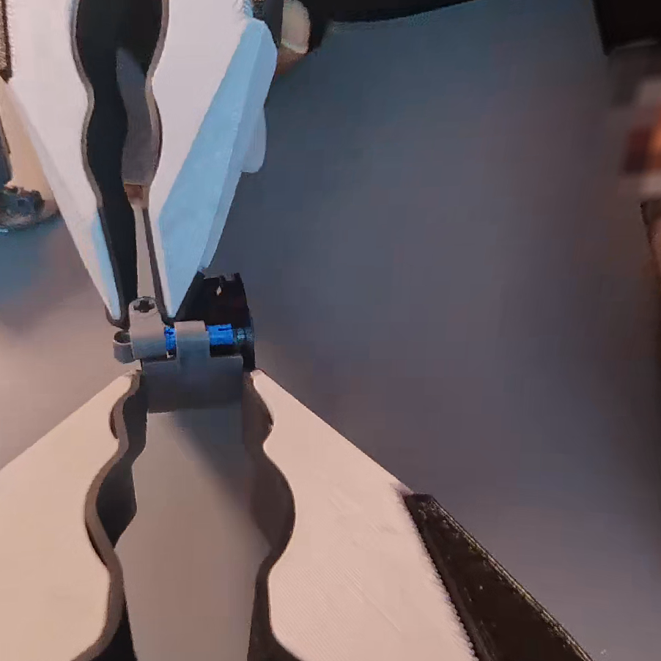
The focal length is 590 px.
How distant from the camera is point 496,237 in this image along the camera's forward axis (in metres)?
0.239

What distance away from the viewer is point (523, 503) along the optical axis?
0.189 meters

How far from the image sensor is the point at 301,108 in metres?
0.253

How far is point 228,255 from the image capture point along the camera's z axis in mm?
213

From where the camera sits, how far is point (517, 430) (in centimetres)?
20.1

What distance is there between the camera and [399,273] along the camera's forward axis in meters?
0.223

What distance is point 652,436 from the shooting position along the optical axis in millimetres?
210
